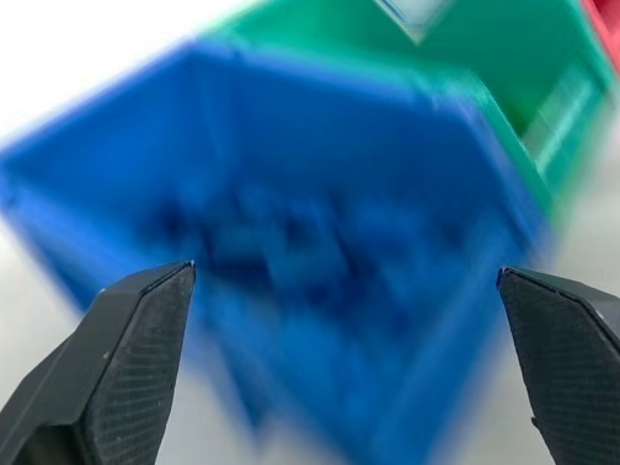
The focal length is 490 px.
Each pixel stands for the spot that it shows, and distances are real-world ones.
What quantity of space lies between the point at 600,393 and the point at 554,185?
136 mm

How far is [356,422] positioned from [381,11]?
0.266 meters

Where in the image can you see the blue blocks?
[289, 250]

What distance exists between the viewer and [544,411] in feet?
0.263

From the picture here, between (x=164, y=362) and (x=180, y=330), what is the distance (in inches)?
0.47

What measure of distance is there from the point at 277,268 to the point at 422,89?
92 millimetres

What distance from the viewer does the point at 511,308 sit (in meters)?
0.093

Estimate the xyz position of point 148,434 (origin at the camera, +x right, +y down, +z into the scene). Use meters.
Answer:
(-0.025, 0.031, 0.073)

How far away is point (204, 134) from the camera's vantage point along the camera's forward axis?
239 millimetres

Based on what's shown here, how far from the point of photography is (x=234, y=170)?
247mm

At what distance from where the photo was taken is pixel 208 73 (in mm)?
225

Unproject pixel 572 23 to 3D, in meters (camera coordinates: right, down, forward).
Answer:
(0.128, -0.102, 0.236)

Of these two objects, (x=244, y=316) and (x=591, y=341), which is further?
(x=244, y=316)

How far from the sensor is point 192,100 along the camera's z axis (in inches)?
9.11

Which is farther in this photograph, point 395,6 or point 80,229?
point 395,6

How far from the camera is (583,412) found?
0.229 feet

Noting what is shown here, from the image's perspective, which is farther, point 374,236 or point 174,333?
point 374,236

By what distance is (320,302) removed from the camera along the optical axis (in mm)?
192
